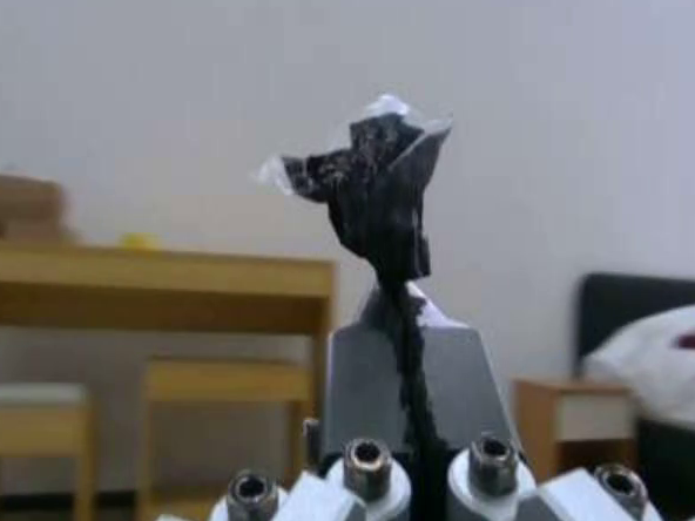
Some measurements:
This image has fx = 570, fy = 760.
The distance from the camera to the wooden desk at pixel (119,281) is 187 cm.
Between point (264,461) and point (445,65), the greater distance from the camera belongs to point (445,65).
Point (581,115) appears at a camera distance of 296 cm.
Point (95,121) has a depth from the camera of 232 cm.
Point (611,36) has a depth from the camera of 303 cm.
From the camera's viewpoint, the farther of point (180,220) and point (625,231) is point (625,231).
